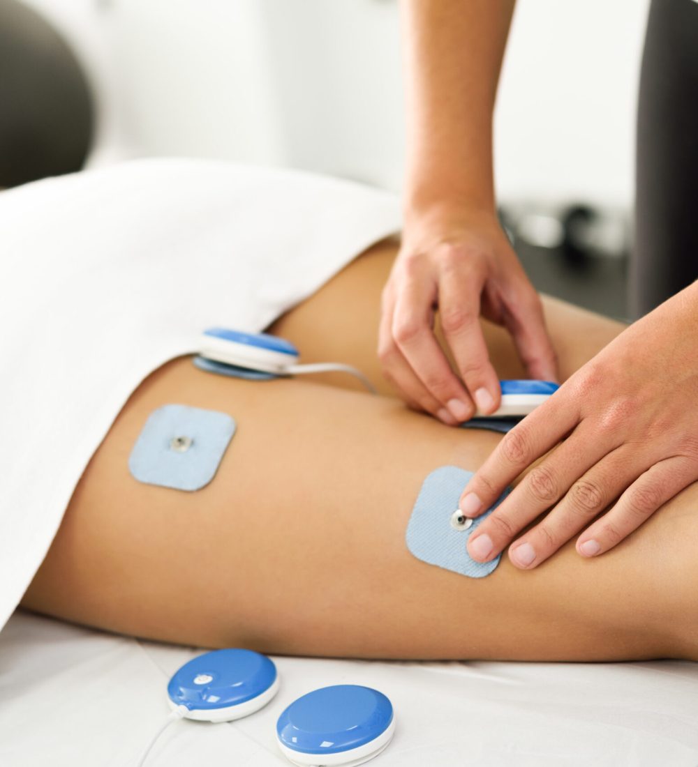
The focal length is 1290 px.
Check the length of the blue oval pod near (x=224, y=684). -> 2 inches.
